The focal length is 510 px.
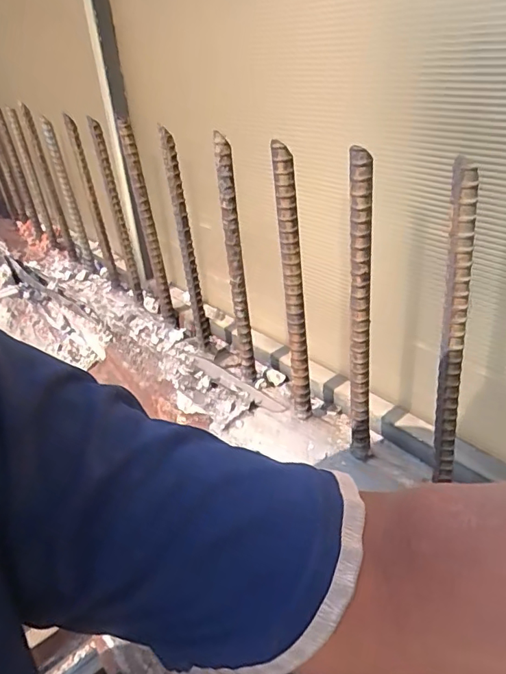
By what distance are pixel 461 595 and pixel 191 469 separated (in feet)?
0.38

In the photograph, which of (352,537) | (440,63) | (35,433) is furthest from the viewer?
(440,63)

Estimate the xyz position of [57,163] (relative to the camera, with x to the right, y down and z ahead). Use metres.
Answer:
(-0.376, -0.334, 0.970)

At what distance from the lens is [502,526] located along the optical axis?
0.668 feet

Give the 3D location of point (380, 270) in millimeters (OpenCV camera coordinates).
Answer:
(177, -93, 711)

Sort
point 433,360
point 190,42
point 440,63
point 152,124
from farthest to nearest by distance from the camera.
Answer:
point 152,124 > point 190,42 > point 433,360 > point 440,63

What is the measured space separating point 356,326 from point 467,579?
319 mm

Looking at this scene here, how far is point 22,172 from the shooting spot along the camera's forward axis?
1.19 metres

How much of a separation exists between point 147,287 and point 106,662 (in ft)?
2.02

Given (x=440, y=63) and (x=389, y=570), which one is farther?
(x=440, y=63)

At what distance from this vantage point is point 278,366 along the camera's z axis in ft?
2.41

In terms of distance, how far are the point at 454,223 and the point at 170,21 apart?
509 millimetres

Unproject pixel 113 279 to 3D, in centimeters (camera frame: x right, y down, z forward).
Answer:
(-27.6, -11.5, 100.8)

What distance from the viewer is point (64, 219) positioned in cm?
109.4

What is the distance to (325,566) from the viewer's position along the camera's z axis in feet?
0.67

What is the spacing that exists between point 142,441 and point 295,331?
15.37 inches

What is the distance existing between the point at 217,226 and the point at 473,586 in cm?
66.8

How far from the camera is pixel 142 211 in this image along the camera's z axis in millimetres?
764

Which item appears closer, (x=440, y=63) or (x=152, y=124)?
(x=440, y=63)

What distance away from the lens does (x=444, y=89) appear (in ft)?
1.28

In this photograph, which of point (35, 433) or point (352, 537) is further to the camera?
point (352, 537)

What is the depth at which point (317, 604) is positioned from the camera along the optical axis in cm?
20.4

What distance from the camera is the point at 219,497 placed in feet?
0.67
